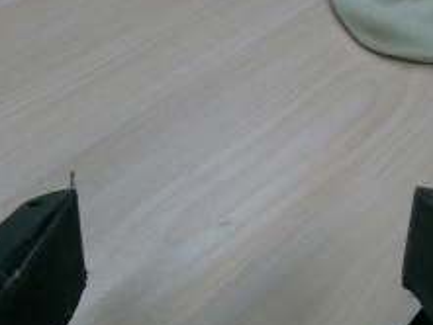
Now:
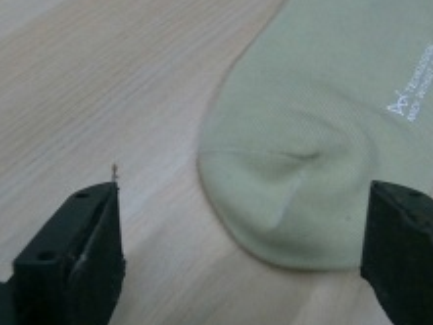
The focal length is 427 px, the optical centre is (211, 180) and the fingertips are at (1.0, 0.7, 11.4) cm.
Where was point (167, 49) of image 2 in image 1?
out of view
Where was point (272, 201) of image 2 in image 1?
[386, 13]
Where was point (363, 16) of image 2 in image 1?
out of view
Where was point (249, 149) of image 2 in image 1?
out of view
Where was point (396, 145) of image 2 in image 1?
out of view
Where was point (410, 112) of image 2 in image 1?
out of view
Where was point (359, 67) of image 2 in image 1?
out of view
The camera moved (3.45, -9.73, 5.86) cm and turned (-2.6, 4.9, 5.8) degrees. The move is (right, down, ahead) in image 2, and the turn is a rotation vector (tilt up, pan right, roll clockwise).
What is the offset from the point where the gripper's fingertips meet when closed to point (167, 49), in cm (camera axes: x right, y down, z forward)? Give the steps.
Same point in image 1: out of view, so can't triangulate
Estimated depth ~ 15.8 cm
Right of the camera = (x - centre x) * depth / focal length = (167 - 211) * 15.8 / 427 = -1.6 cm
Down from the camera = (y - centre y) * depth / focal length = (49 - 180) * 15.8 / 427 = -4.8 cm
Offset = (right, down, depth) - fingertips = (-1.6, -4.8, 15.8) - (1.0, 0.7, 11.4) = (-2.6, -5.5, 4.4) cm
Between the fingers? no
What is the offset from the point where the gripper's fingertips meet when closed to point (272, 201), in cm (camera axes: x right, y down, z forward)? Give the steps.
Same point in image 1: (386, 13)
Lens distortion: small
With the camera's turn undone = (386, 13) rotated by (2.6, -4.9, -5.8) degrees = (329, -19)
Shift in y = -19 - 201 = -220 px
Pixels from centre = -19 - 180 = -199 px
Depth = (focal length * move down - pixels from centre * move ahead) / shift = (427 * (-9.73) - (-199) * 5.86) / (-220) = (-4154.71 - (-1166.14)) / (-220) = -2988.57 / (-220) = 13.6 cm
Right of the camera = (x - centre x) * depth / focal length = (272 - 211) * 13.6 / 427 = 1.9 cm
Down from the camera = (y - centre y) * depth / focal length = (201 - 180) * 13.6 / 427 = 0.7 cm
Offset = (right, down, depth) - fingertips = (1.9, 0.7, 13.6) - (1.0, 0.7, 11.4) = (0.9, 0.0, 2.2) cm
Between the fingers? no
